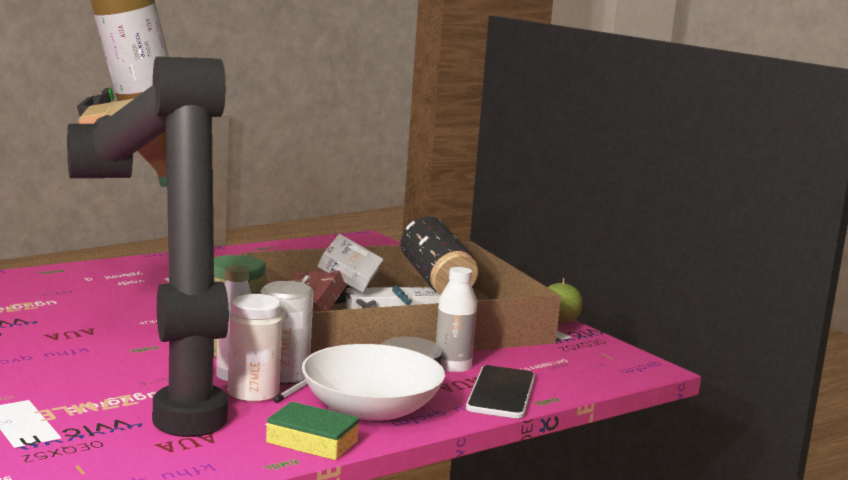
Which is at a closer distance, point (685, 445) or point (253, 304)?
point (253, 304)

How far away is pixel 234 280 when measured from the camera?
4.652 feet

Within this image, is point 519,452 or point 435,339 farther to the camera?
point 519,452

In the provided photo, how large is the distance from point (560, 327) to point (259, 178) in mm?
3432

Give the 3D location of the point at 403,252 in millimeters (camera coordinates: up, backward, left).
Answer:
(-20, -1789, 33)

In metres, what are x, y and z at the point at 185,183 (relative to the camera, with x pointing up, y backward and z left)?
(0.063, -1.245, 0.264)

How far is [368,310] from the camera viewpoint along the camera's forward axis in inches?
60.20

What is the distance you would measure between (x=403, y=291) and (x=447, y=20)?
4.971 ft

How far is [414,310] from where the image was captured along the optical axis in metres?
1.56

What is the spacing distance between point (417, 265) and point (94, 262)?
57.1 centimetres

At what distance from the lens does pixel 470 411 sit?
1.40 m

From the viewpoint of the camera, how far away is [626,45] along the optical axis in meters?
1.99

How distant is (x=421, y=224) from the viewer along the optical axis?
1.76 m

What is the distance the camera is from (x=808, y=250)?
172.4 cm

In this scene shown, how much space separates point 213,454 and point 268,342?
0.17 meters

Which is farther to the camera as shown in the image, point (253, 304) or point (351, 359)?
point (351, 359)

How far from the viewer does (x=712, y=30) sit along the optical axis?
4.42m
